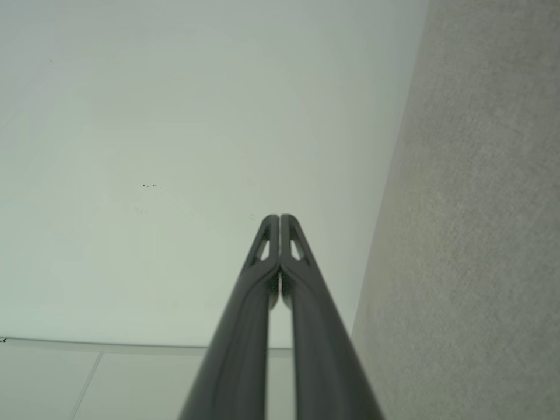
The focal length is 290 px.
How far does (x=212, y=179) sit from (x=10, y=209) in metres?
0.548

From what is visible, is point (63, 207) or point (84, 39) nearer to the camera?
point (84, 39)

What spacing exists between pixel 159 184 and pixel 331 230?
44.6 centimetres

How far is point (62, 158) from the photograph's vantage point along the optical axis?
0.636 metres

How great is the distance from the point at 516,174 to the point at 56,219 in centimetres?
92.0

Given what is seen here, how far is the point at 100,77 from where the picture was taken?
0.543 meters

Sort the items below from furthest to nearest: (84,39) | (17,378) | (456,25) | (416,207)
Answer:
(17,378) > (84,39) > (416,207) > (456,25)

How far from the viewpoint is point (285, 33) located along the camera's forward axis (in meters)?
0.502

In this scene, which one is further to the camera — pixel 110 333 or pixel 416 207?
pixel 110 333

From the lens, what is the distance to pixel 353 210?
720 mm

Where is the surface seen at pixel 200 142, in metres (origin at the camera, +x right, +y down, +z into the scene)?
(-0.175, -0.148, 0.620)

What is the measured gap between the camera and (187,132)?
60.8cm

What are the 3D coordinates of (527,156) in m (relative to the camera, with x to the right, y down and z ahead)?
(0.139, -0.030, 0.156)

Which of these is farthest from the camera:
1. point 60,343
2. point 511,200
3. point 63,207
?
point 60,343

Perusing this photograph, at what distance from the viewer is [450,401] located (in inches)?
8.97

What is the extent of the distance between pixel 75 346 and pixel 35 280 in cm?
26.3

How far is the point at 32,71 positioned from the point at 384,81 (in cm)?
69.2

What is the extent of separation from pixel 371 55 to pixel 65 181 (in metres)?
0.737

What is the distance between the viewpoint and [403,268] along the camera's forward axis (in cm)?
31.2

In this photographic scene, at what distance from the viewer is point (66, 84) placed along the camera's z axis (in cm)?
54.8

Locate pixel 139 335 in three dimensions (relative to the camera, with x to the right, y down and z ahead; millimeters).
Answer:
(-504, 451, 1007)

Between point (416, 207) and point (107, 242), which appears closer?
point (416, 207)

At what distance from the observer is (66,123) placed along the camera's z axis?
593mm
